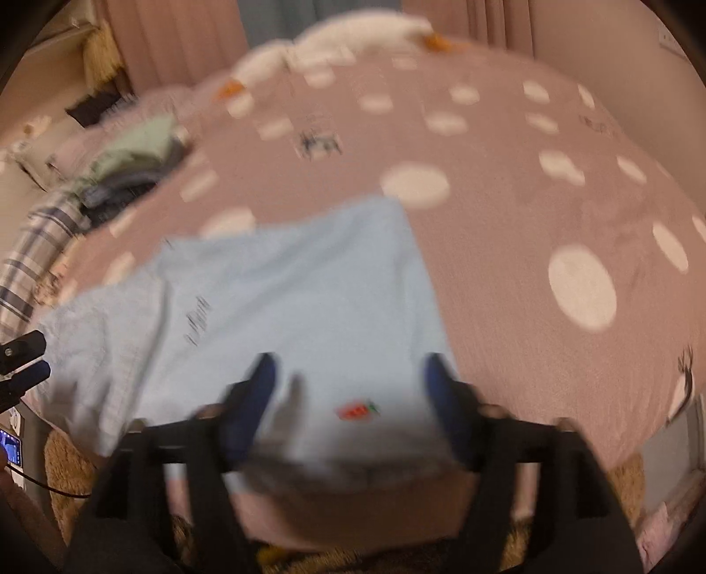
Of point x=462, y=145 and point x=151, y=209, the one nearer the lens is point x=462, y=145.
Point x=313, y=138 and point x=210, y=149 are twenty-six centimetres apart.
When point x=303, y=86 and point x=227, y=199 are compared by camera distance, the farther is point x=303, y=86.
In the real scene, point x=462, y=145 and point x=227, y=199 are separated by thirty-one centimetres, point to point.
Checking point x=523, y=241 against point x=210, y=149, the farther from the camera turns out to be point x=210, y=149.
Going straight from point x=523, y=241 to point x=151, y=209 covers fifty-two centimetres.
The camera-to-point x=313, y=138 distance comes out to thirty-seven centimetres.
